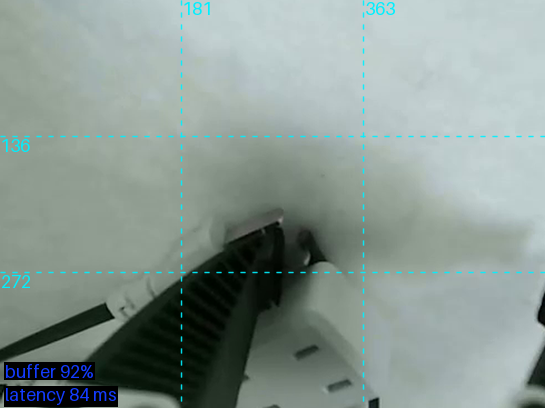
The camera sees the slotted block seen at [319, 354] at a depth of 12.4 cm.
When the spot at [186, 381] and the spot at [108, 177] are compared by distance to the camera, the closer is the spot at [186, 381].
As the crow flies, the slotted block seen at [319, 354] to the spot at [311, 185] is 4.5 cm.
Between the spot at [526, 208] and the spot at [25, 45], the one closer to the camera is the spot at [25, 45].
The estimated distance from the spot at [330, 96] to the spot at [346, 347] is 6.2 cm.
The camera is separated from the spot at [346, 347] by 12.5 cm.
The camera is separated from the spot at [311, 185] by 14.2 cm.
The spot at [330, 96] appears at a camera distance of 12.5 cm.
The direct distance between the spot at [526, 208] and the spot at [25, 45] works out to 13.9 cm.
